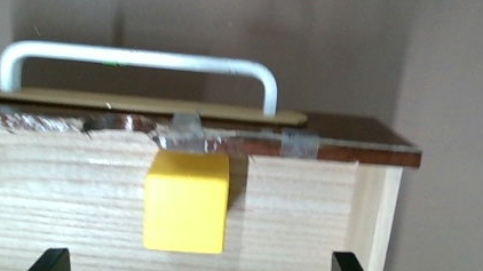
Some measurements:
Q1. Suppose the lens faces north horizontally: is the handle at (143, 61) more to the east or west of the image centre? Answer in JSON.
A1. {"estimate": "west"}

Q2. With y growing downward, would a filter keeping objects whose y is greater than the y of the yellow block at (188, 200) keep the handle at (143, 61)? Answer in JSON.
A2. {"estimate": "no"}

